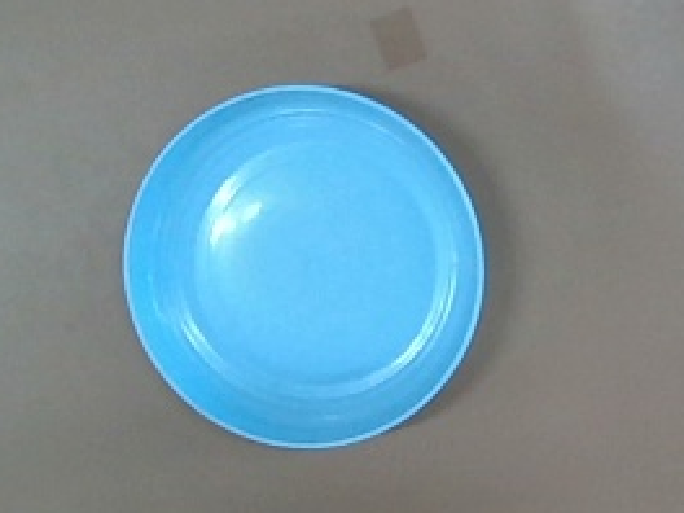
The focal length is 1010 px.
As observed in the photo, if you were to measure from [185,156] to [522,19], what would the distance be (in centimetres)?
19.9

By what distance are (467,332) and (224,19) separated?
22.1cm

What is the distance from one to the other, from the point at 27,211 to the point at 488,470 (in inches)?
11.99

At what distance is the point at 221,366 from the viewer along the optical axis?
1.919 ft

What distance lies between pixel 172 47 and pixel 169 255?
11.7 centimetres

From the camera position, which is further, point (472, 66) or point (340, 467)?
point (340, 467)

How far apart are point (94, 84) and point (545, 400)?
31.2cm

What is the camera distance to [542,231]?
547mm

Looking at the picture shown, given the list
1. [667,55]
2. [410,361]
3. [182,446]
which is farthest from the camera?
[182,446]

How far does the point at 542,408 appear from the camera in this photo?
55.7 centimetres

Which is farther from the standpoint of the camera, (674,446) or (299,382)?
(299,382)

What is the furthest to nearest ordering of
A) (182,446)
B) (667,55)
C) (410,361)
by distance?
1. (182,446)
2. (410,361)
3. (667,55)

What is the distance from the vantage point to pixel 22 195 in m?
0.613

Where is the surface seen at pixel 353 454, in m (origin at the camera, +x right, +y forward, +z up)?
(0.008, 0.584, -0.114)

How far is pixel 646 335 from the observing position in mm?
540

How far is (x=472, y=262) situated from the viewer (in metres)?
0.539

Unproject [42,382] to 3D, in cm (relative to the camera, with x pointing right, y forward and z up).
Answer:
(-17.1, 62.2, -7.3)

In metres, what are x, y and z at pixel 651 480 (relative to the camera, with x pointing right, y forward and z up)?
(0.174, 0.547, -0.127)

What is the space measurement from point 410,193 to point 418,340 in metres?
0.082

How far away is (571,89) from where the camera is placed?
53.7cm

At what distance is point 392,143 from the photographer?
1.811 feet

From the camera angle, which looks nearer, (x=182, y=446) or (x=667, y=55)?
(x=667, y=55)

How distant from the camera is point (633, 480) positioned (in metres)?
0.550
